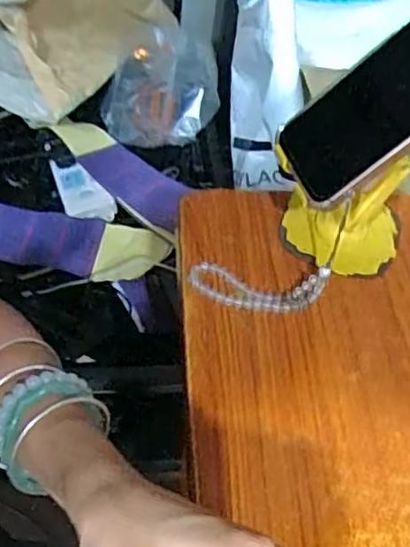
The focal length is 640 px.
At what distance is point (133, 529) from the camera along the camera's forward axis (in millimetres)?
232

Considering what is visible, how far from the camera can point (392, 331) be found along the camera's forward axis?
1.513 ft

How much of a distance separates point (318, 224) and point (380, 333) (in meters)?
0.102

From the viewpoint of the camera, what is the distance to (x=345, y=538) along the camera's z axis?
0.362 m

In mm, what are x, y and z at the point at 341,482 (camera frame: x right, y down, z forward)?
(83, 127, 384)

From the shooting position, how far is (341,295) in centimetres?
47.1

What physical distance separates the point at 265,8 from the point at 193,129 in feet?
1.099

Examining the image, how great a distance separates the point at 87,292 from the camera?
86.5 centimetres

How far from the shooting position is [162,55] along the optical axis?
1046 mm

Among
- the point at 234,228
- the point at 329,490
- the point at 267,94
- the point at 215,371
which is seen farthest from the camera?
the point at 267,94

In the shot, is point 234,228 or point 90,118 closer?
point 234,228

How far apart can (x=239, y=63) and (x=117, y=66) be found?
33.7cm

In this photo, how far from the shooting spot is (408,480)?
0.390 meters

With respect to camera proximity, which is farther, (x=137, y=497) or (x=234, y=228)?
(x=234, y=228)

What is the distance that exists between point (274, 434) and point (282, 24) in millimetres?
481

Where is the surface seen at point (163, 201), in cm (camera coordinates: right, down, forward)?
(-6.3, -10.5, 95.2)

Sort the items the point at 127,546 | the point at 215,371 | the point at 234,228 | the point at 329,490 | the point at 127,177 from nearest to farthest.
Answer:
the point at 127,546 → the point at 329,490 → the point at 215,371 → the point at 234,228 → the point at 127,177

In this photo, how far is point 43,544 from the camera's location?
28.19 inches

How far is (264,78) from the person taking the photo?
2.495 ft

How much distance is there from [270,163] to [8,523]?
1.790 ft

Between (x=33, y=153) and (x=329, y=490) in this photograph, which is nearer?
(x=329, y=490)

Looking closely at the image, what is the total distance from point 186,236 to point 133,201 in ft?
1.555

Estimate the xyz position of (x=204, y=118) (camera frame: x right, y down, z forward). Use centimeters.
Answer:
(-0.1, -25.0, 105.7)
